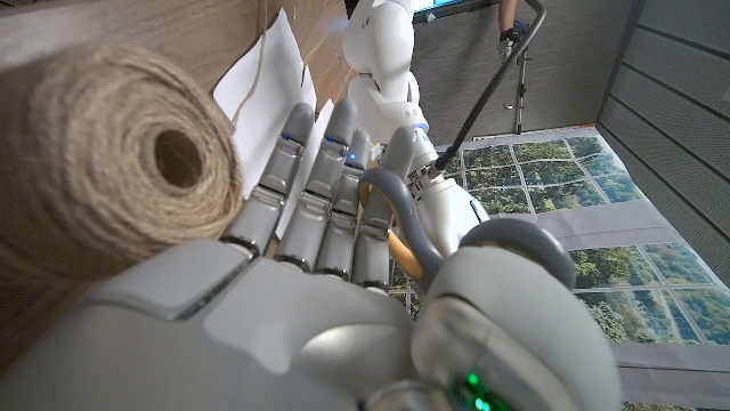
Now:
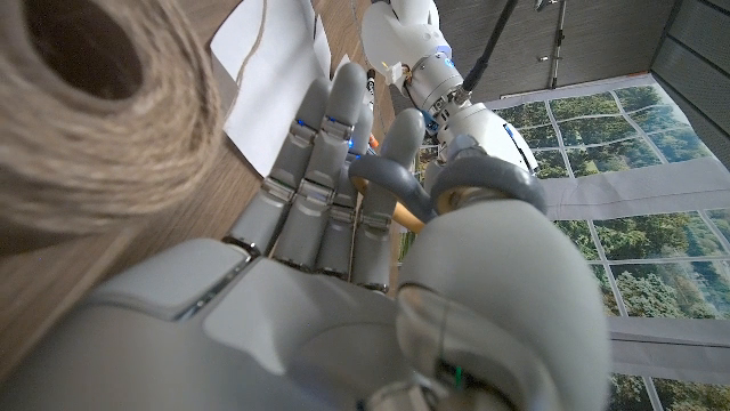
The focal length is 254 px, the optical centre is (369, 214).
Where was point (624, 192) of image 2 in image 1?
[576, 227]
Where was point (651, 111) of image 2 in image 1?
[596, 158]
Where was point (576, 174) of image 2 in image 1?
[537, 210]
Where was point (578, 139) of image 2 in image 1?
[538, 179]
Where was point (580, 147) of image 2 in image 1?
[539, 186]
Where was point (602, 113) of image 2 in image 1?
[557, 158]
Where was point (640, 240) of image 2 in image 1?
[591, 271]
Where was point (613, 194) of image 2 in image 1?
[567, 229]
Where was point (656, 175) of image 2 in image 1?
[602, 213]
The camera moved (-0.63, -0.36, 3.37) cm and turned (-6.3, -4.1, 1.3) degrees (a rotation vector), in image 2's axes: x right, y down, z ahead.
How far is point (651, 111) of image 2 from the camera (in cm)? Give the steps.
Same point in image 1: (596, 158)
Lens distortion: small, but non-square pixels can throw off triangulation
Estimated depth ≈ 79.2 cm
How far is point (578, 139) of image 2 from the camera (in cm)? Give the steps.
Same point in image 1: (538, 179)
Lens distortion: small
Without the rotation = (538, 179) rotated by (6.3, 4.1, -1.3) degrees = (569, 143)
Parallax in x = 569 - 578 = -9 px, too small to triangulate
Estimated depth ≈ 82.5 cm
